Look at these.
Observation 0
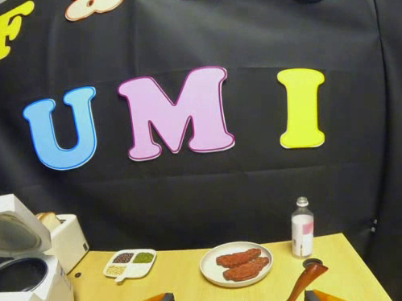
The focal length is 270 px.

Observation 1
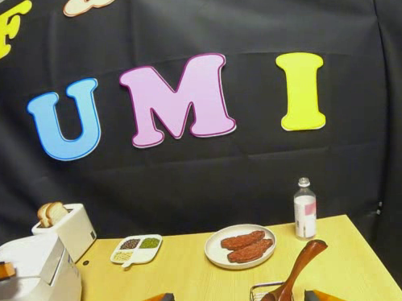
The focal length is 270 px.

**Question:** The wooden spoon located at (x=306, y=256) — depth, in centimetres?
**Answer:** 33.2

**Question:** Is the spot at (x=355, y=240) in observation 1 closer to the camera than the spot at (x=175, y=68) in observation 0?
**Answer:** yes

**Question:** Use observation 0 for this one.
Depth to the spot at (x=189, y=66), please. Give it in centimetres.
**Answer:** 79.8

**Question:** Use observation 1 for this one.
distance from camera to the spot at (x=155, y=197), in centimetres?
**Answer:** 89.2

